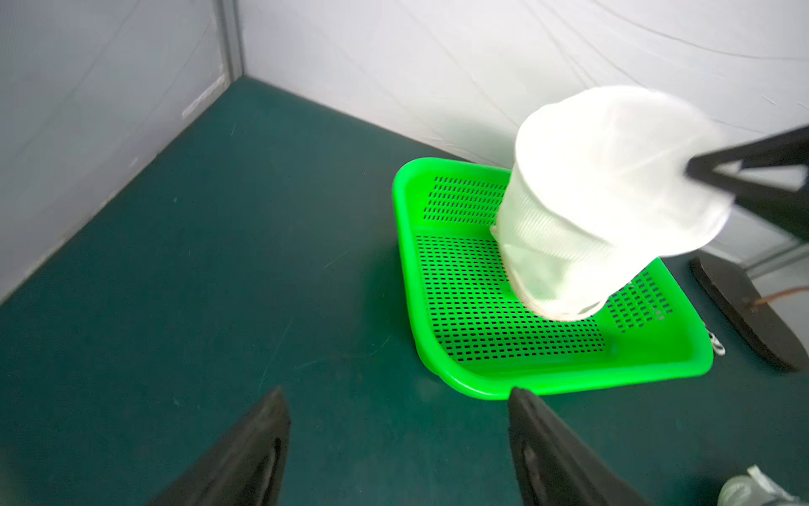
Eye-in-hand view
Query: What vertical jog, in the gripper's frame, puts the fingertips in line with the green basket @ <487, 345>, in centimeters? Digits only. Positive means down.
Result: +16.9
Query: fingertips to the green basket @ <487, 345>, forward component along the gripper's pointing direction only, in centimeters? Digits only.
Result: 19.3
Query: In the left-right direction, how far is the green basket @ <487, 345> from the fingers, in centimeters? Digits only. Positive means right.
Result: +10.6
